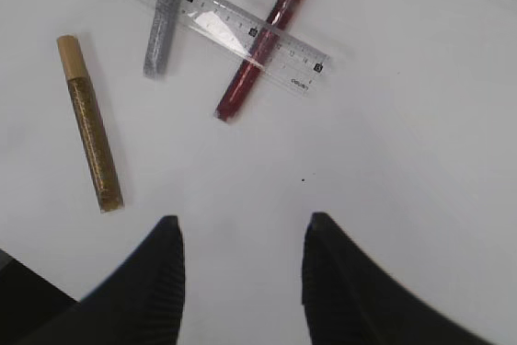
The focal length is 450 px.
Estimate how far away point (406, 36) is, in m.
0.302
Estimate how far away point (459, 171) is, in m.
0.294
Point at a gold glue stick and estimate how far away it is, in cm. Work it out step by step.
Location: (90, 124)
Endpoints: (67, 36), (113, 210)
Span in the image = √((113 - 67)² + (210 - 36)²) = 180 px
Physical span ≈ 12.9 cm
Distance = focal length × physical span / span in the image = 450 × 12.9 / 180 = 32.2 cm
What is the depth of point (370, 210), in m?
0.302
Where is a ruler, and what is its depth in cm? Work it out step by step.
Location: (294, 66)
Endpoints: (212, 40), (232, 4)
Span in the image = √((232 - 212)² + (40 - 4)²) = 41 px
Physical span ≈ 2.8 cm
Distance = focal length × physical span / span in the image = 450 × 2.8 / 41 = 30.7 cm
